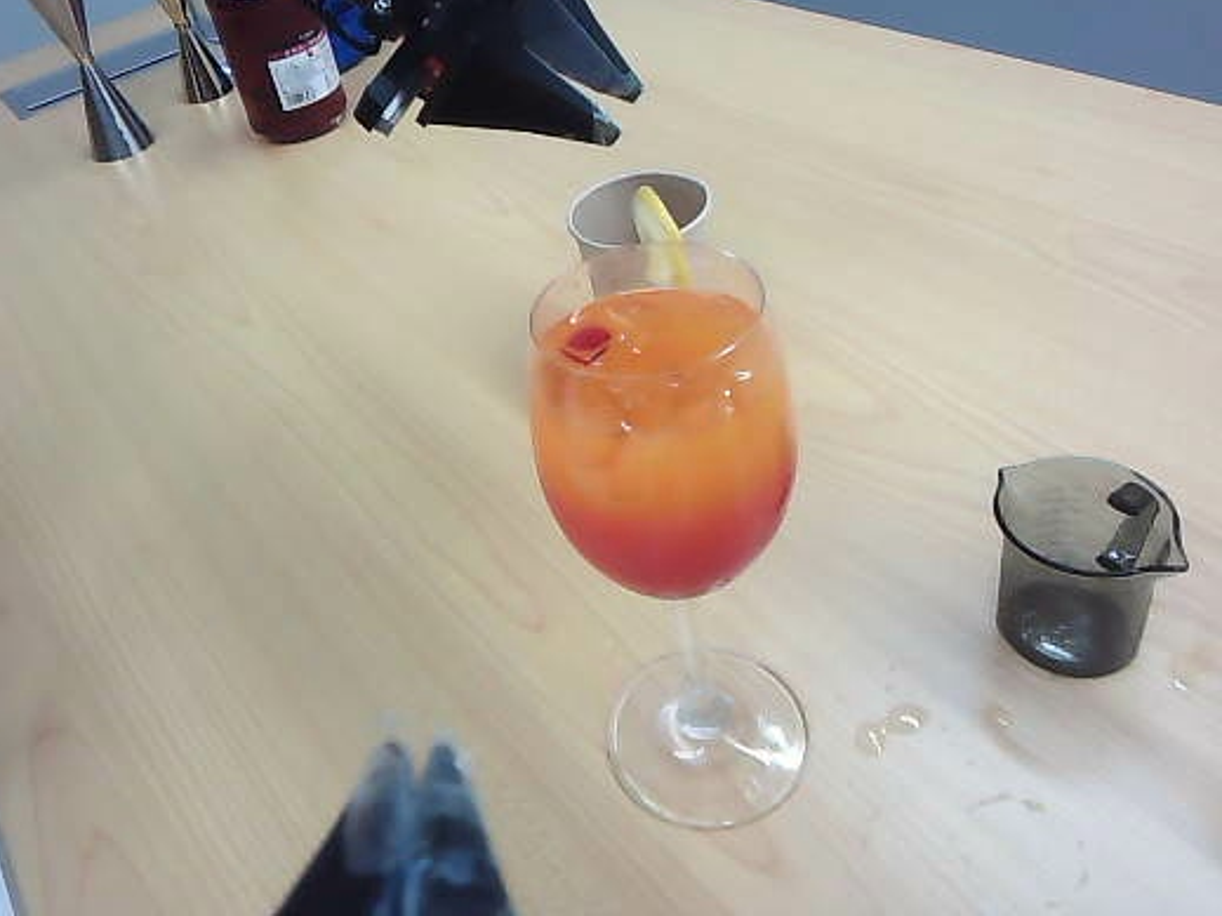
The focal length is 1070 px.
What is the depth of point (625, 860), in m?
0.373
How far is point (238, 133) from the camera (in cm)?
97.7
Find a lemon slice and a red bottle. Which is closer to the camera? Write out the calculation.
Lemon slice: at (667, 267), depth ≈ 30.2 cm
Red bottle: at (276, 38), depth ≈ 87.5 cm
Depths: 30.2 < 87.5
Answer: lemon slice
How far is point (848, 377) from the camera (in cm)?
55.3
